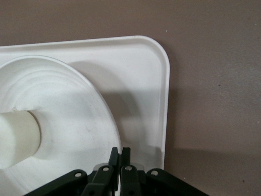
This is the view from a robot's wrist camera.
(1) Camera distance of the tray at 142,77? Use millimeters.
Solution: ~166 mm.
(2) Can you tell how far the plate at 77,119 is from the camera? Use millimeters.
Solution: ~182 mm.
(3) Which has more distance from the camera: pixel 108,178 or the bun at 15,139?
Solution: The bun at 15,139.
